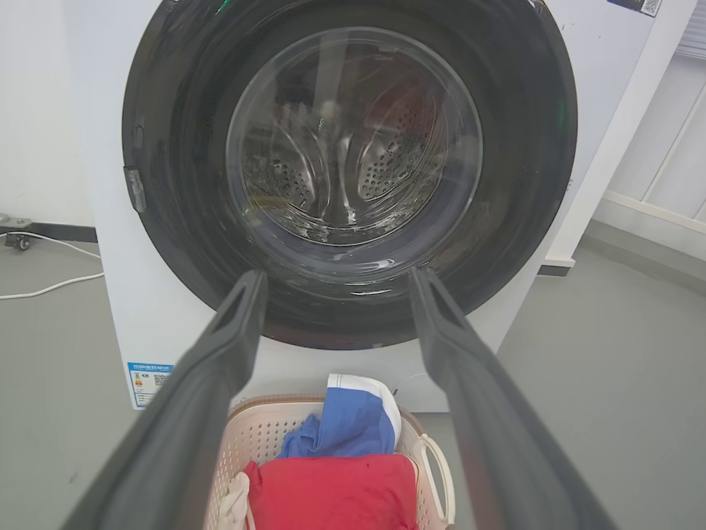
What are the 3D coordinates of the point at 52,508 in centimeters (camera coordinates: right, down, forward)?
(-42.5, 34.5, 49.4)

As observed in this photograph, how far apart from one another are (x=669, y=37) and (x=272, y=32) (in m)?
1.181

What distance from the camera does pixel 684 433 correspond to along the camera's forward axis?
30.74 inches

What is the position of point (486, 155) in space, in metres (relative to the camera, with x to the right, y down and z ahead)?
(0.156, -0.128, 0.416)

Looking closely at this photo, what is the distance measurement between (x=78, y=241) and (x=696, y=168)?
7.488 feet

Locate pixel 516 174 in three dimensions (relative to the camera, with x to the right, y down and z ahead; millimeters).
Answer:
(190, -105, 413)

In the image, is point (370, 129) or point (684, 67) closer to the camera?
point (370, 129)

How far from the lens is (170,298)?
49.2cm

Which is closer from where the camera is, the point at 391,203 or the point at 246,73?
the point at 246,73

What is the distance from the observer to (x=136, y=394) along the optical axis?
0.588m

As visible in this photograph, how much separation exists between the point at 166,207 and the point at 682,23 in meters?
1.349

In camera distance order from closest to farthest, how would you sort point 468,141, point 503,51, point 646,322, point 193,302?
point 503,51 < point 468,141 < point 193,302 < point 646,322

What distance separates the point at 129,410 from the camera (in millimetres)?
636

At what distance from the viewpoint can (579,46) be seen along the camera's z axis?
37.4 centimetres

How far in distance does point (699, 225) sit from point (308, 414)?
6.000 feet

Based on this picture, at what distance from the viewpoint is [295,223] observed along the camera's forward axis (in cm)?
49.7

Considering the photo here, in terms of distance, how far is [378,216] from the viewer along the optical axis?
1.689 ft

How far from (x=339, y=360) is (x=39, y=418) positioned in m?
0.524

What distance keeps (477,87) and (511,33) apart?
0.188 ft

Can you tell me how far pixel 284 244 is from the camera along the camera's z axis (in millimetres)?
502

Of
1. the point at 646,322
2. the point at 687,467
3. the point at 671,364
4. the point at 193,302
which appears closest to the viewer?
the point at 193,302

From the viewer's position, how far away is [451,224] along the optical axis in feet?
1.587
